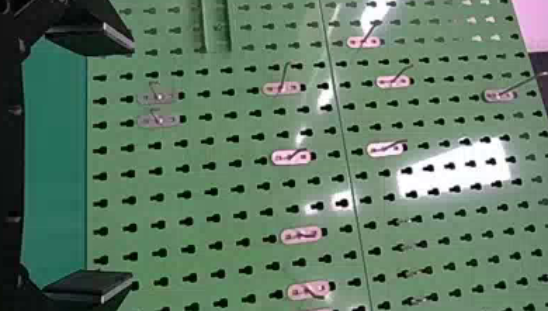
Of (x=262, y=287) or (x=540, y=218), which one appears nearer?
(x=262, y=287)

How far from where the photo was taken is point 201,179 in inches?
22.28

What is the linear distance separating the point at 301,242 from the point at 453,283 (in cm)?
31.9

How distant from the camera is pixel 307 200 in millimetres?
581

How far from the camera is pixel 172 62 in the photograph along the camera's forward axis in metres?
0.62

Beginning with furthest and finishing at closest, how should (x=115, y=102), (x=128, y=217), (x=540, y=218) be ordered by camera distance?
1. (x=540, y=218)
2. (x=115, y=102)
3. (x=128, y=217)

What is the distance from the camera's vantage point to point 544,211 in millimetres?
639

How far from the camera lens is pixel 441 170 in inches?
24.83

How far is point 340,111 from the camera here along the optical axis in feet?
2.08

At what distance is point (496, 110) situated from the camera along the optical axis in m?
0.68

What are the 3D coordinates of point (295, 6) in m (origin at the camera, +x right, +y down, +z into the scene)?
(0.049, -0.335, 0.686)

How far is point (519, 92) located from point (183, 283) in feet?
2.75

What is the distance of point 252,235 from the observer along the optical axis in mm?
555

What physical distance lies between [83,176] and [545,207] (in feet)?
3.08

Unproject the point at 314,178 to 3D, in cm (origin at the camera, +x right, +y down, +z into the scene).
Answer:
(8.0, 4.5, 60.4)

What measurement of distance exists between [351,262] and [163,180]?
0.39m

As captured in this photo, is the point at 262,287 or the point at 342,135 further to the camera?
the point at 342,135

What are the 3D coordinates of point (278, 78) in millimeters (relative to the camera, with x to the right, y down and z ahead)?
(10, -161, 635)

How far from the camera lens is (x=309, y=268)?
55.9 cm

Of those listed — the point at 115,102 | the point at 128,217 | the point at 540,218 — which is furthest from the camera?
the point at 540,218

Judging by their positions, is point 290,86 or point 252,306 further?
point 290,86

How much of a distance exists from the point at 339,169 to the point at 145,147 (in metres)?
0.37

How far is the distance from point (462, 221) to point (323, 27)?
0.51 meters
